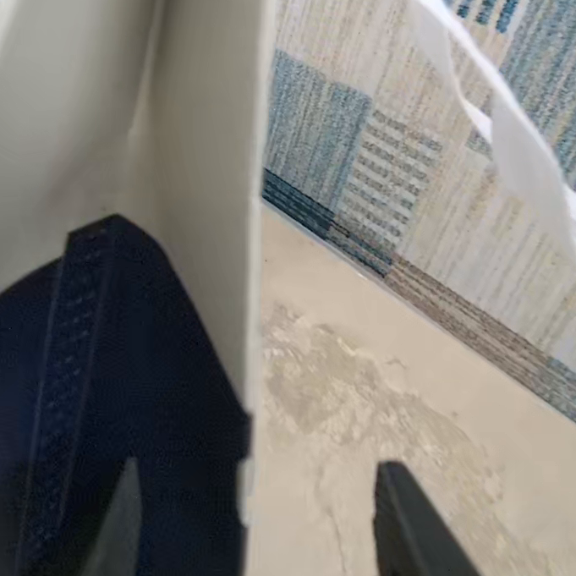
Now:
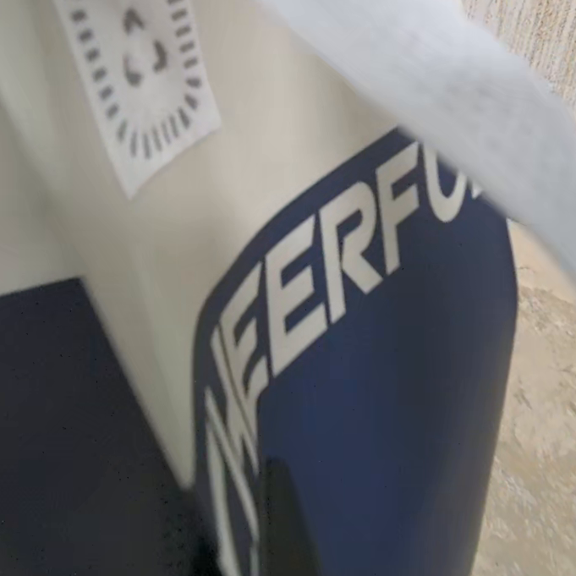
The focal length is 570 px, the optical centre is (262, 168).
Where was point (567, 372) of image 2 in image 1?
hidden
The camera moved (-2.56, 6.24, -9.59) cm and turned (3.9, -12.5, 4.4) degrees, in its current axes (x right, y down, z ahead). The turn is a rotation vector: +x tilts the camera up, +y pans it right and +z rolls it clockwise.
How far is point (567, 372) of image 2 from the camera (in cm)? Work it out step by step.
Same point in image 1: hidden, so can't triangulate
Depth by eye ≈ 32.5 cm
